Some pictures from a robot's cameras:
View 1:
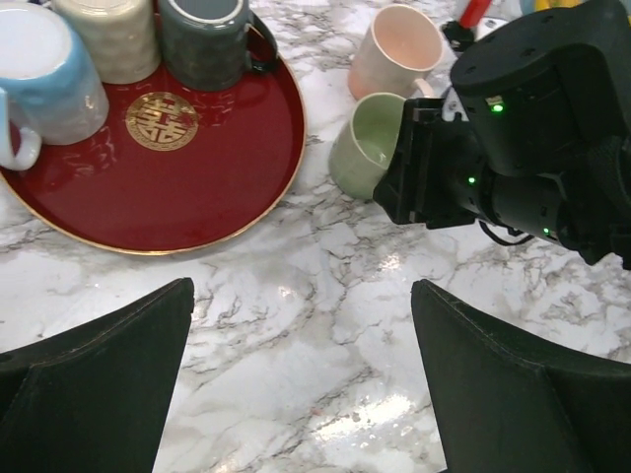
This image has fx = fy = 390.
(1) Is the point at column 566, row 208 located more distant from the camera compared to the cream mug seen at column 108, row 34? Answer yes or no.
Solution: no
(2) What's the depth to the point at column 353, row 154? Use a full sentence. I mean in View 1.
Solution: As far as I can tell, the point at column 353, row 154 is 375 millimetres from the camera.
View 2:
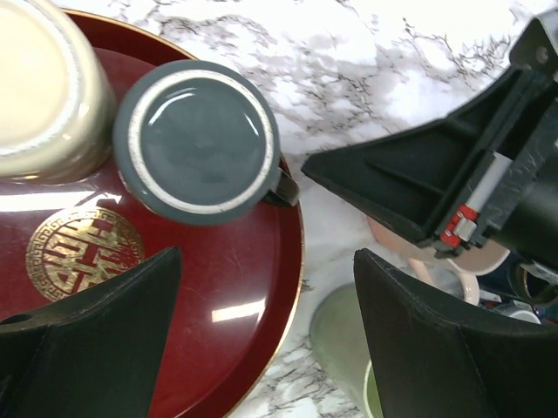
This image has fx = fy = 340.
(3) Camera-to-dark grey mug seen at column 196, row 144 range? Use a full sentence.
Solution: As far as I can tell, the dark grey mug seen at column 196, row 144 is 168 millimetres from the camera.
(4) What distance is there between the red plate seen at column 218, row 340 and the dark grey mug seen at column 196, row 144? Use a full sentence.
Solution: As the crow flies, the red plate seen at column 218, row 340 to the dark grey mug seen at column 196, row 144 is 167 millimetres.
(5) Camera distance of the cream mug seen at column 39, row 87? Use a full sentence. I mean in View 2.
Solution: Relative to the camera, the cream mug seen at column 39, row 87 sits at a depth of 143 millimetres.
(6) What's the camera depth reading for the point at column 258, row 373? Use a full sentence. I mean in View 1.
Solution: The range from the camera to the point at column 258, row 373 is 368 millimetres.
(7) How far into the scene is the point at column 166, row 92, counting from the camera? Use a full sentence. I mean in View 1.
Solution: The point at column 166, row 92 appears at a camera distance of 415 millimetres.
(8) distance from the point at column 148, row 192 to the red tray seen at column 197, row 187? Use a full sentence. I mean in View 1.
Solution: The segment joining the point at column 148, row 192 and the red tray seen at column 197, row 187 has a length of 48 millimetres.
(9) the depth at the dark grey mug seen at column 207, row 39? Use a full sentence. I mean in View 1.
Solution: The range from the camera to the dark grey mug seen at column 207, row 39 is 360 millimetres.
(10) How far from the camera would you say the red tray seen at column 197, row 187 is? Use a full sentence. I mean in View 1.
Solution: The red tray seen at column 197, row 187 has a depth from the camera of 396 millimetres.
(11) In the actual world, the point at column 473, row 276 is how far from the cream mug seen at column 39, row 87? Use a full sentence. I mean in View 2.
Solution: The distance of the point at column 473, row 276 from the cream mug seen at column 39, row 87 is about 301 millimetres.
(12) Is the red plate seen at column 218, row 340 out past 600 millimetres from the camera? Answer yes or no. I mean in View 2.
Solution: no
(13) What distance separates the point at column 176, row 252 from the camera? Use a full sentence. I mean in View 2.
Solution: The point at column 176, row 252 lies at roughly 147 millimetres from the camera.
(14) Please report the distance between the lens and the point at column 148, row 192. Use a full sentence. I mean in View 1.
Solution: The point at column 148, row 192 appears at a camera distance of 382 millimetres.
